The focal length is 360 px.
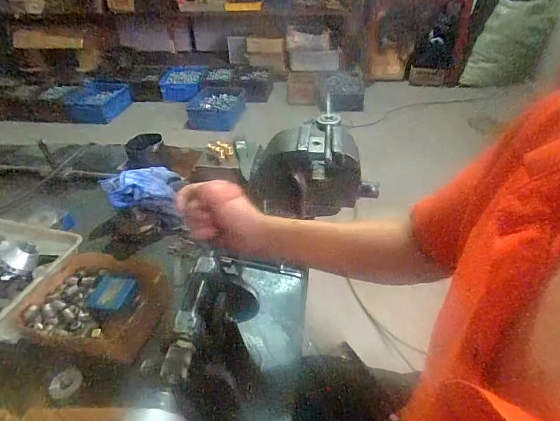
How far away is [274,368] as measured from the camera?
478mm

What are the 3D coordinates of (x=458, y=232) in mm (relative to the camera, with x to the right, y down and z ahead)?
(210, 26, 427)

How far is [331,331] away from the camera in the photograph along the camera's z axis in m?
1.26

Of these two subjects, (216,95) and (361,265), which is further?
(216,95)

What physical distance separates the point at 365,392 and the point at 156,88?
2.47m

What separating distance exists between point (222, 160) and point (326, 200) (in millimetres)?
205

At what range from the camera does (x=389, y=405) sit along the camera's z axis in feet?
1.60

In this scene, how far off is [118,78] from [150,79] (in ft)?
0.64

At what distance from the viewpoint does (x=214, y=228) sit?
41.8 cm

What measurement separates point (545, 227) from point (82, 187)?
842 millimetres

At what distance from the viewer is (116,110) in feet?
8.60

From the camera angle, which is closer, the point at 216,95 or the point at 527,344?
the point at 527,344

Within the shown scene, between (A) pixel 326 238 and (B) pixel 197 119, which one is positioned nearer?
(A) pixel 326 238

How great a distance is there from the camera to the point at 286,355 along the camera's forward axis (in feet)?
1.59

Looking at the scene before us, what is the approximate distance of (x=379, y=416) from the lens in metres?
0.48

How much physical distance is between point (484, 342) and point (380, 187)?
1.510 feet

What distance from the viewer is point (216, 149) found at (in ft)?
2.13

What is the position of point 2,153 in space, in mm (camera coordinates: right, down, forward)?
(-711, -147, 930)

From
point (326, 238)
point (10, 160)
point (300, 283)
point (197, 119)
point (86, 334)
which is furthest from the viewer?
point (197, 119)

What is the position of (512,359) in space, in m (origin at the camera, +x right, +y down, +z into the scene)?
(0.134, 0.086, 0.209)

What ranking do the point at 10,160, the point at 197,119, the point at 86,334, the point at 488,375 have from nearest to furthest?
the point at 488,375 < the point at 86,334 < the point at 10,160 < the point at 197,119

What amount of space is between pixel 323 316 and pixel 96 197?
0.84m

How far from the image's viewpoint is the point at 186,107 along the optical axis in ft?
8.54
